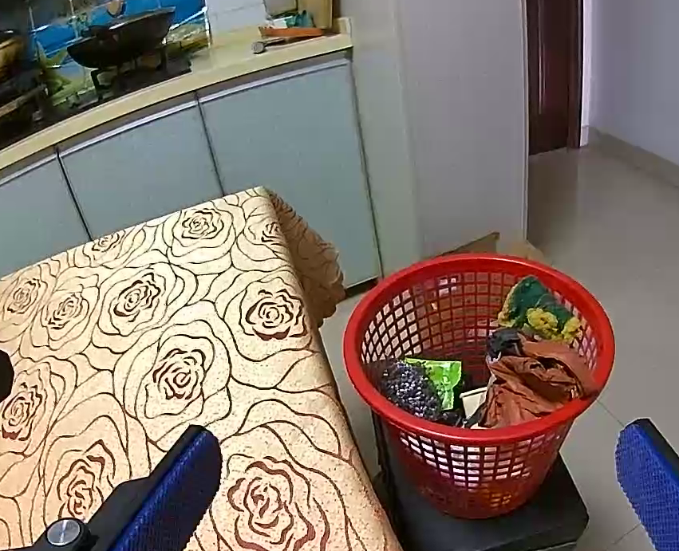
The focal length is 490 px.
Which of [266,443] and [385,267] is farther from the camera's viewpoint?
[385,267]

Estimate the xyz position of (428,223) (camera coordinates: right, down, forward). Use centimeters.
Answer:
(20.6, -12.2, 113.1)

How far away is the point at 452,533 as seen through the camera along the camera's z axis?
0.41m

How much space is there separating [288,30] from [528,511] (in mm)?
1156

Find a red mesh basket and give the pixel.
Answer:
(477,472)

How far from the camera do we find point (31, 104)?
1.10 meters

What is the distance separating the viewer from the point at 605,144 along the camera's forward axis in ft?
6.92

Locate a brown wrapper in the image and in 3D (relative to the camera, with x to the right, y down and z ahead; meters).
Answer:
(531, 384), at (0.129, 0.075, 0.311)

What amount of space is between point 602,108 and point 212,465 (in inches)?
98.79

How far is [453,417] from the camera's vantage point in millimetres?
402

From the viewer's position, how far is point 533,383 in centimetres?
30.9

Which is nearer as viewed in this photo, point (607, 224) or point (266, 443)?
point (266, 443)

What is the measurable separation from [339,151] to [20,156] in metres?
0.81

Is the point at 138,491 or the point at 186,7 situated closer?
the point at 138,491

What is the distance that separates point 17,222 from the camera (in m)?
1.02

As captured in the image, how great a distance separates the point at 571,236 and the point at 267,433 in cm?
155.2

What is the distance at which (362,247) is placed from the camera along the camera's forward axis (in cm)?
143.0

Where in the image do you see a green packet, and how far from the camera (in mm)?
(444, 375), 419 mm

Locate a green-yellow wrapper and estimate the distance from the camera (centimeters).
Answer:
(539, 307), 38.3 centimeters

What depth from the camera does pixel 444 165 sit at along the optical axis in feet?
3.48

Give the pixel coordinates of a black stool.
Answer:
(503, 536)

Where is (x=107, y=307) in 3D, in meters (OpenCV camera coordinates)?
(-0.245, 0.031, 0.475)
